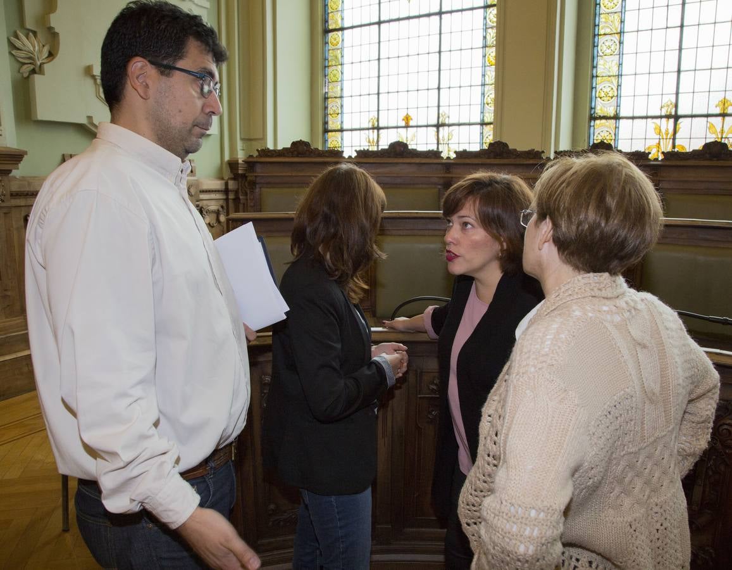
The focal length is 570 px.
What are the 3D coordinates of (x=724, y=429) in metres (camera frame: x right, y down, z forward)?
(1.05, 0.42, 1.66)

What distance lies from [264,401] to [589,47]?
5.98 m

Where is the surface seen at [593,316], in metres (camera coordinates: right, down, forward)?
(0.36, 0.05, 0.90)

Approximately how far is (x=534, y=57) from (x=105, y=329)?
6.14 m

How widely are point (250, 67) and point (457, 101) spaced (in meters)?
2.65

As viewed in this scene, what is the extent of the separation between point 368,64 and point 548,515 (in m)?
7.71

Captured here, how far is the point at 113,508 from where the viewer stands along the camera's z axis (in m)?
0.89

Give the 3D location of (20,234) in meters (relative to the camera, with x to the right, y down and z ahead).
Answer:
(-2.56, -0.38, 4.20)

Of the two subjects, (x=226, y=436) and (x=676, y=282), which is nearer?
(x=226, y=436)

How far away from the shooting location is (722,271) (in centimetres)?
254

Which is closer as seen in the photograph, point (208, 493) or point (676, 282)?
point (208, 493)

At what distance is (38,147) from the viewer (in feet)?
15.1

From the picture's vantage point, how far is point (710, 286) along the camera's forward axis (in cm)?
257

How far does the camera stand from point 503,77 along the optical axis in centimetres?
624

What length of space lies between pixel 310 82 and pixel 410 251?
18.8 ft

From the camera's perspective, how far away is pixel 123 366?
0.89 metres

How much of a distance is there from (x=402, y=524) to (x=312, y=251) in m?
1.23

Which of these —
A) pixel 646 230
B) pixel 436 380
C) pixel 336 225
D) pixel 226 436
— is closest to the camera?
pixel 646 230

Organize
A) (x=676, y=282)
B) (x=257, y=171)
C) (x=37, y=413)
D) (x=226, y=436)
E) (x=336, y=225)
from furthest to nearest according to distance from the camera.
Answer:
(x=257, y=171) > (x=37, y=413) > (x=676, y=282) > (x=336, y=225) > (x=226, y=436)

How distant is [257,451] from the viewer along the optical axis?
2010 mm

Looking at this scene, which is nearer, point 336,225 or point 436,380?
point 336,225

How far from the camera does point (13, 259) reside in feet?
13.6

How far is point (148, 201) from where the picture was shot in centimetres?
99
